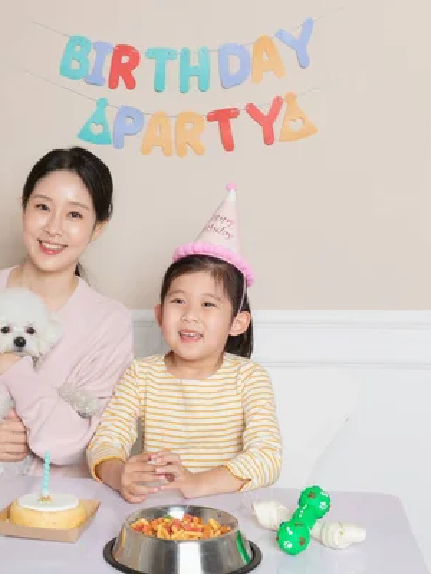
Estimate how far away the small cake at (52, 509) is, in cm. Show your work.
Edge pixels: (8, 511), (87, 511)
Real size ≈ 12.2 cm
Size in the image = 87 - 8 = 79 px
Focal length ≈ 870 px
Depth = focal length · real size / size in the image = 870 · 12.2 / 79 = 134.4 cm
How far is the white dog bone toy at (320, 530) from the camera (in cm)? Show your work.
Edge pixels: (251, 507), (364, 541)
Real size ≈ 17.4 cm
Size in the image = √((364 - 251)² + (541 - 507)²) = 118 px
Depth = focal length · real size / size in the image = 870 · 17.4 / 118 = 128.3 cm
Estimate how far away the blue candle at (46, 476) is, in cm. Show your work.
Edge pixels: (46, 452), (45, 500)
Real size ≈ 8.0 cm
Size in the image = √((46 - 45)² + (500 - 452)²) = 48 px
Depth = focal length · real size / size in the image = 870 · 8.0 / 48 = 145.0 cm
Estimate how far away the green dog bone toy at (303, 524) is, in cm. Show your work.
Edge pixels: (321, 488), (284, 551)
Real size ≈ 11.1 cm
Size in the image = √((321 - 284)² + (551 - 488)²) = 73 px
Depth = focal length · real size / size in the image = 870 · 11.1 / 73 = 132.3 cm
